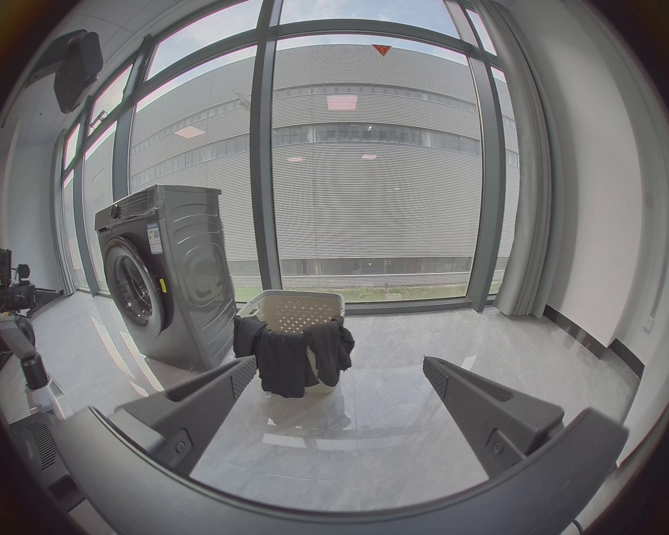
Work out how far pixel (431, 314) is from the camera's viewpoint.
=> roughly 115.5 centimeters
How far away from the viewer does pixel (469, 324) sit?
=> roughly 99.9 centimeters
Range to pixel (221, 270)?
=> roughly 82.3 centimeters
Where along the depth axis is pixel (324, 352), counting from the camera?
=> roughly 48.3 centimeters
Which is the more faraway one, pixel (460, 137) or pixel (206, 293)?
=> pixel (460, 137)
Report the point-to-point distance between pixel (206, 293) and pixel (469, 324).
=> roughly 150.9 centimeters
